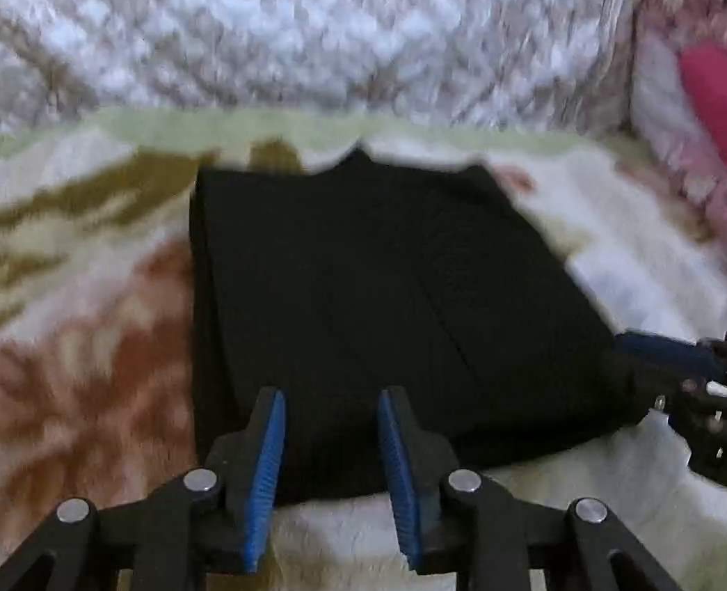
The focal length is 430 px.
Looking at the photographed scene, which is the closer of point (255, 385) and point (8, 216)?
point (255, 385)

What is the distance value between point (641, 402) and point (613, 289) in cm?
15.0

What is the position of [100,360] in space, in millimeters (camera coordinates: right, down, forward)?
(-122, 32, 172)

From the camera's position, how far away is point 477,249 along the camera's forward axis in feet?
0.731

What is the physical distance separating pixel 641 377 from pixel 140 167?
32.3cm

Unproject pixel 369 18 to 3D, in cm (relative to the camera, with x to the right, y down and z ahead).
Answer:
(1.1, -26.2, 34.5)

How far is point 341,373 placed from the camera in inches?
5.94

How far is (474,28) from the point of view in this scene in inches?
14.37

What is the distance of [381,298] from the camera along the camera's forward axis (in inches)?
7.20

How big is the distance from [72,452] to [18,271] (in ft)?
0.369

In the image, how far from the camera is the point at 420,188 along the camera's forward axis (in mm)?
256

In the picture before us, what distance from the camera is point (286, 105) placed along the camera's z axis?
37.6 centimetres

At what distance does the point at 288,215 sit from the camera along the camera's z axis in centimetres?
20.4

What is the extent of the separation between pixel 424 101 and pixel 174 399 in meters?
0.387

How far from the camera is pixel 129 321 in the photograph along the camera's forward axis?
0.610ft

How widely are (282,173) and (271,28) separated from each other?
0.207 metres

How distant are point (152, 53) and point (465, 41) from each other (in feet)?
1.006

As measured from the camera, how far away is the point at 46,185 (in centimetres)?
21.0

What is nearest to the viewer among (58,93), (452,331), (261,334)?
(261,334)

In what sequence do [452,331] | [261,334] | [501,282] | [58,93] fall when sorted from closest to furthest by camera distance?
[261,334]
[452,331]
[501,282]
[58,93]

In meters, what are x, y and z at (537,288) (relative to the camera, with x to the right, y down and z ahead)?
(0.091, -0.003, 0.210)

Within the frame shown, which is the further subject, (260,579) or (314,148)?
(314,148)

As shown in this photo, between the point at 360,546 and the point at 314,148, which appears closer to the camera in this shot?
the point at 360,546
